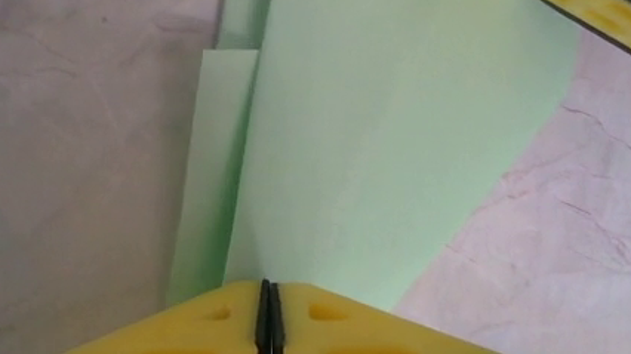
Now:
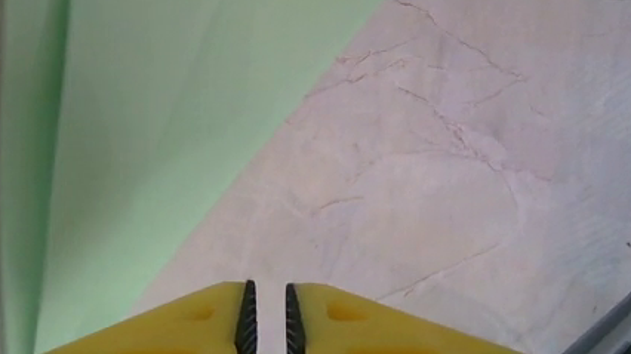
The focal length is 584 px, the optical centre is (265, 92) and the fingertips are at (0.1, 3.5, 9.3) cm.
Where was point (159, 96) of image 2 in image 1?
[323, 228]
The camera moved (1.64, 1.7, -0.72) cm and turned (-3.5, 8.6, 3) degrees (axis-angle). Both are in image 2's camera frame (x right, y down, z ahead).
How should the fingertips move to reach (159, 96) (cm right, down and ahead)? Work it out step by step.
Same point in image 1: (323, 228)
Lens distortion: small
Without the rotation = (323, 228) rotated by (3.5, -8.6, -3) degrees = (241, 189)
Shift in y = 189 − 96 = 93 px
Pixels from centre = 189 − 92 = 97 px
Depth = (focal length × move down − pixels from centre × move ahead) ÷ shift = (584 × 1.7 − 97 × (-0.72)) ÷ 93 = (992.8 − (-69.84)) ÷ 93 = 1062.64 ÷ 93 = 11.4 cm
Right of the camera = (x − centre x) × depth ÷ focal length = (159 − 265) × 11.4 ÷ 584 = -2.1 cm
Down from the camera = (y − centre y) × depth ÷ focal length = (96 − 92) × 11.4 ÷ 584 = 0.1 cm
Offset = (right, down, depth) − fingertips = (-2.1, 0.1, 11.4) − (0.1, 3.5, 9.3) = (-2.2, -3.4, 2.1) cm
Is that point where the fingertips would close? no
